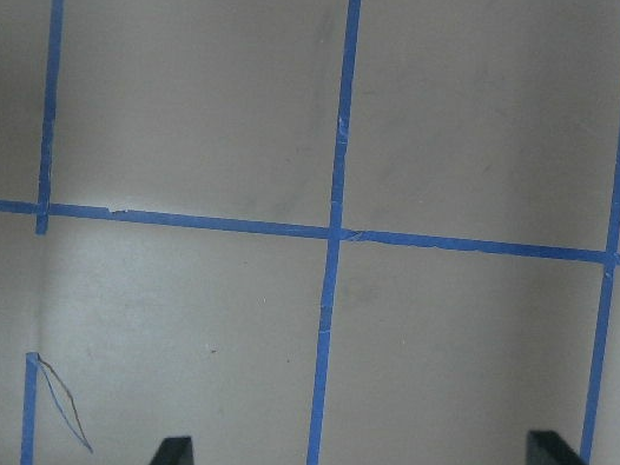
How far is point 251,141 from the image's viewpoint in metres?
0.47

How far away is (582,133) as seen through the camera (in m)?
0.47

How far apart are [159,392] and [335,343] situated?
0.517ft

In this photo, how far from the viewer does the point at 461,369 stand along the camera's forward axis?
472mm

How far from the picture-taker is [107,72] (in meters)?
0.46

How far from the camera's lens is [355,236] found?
46.8 centimetres

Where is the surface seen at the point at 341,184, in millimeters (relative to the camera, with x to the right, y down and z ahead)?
(27, -41, 467)

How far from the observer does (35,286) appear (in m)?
0.47

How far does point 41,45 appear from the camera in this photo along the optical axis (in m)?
0.46

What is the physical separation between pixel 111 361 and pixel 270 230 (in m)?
0.18

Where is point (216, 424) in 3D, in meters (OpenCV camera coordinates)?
(-0.081, 0.167, 0.473)

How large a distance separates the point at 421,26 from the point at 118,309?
35.0 centimetres

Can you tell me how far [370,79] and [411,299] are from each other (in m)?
0.19

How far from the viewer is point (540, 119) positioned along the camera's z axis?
46.6cm

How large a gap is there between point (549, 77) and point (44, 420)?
20.62 inches

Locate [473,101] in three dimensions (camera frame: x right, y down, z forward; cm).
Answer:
(13.8, -11.0, 46.5)

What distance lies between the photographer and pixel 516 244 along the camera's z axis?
1.540ft
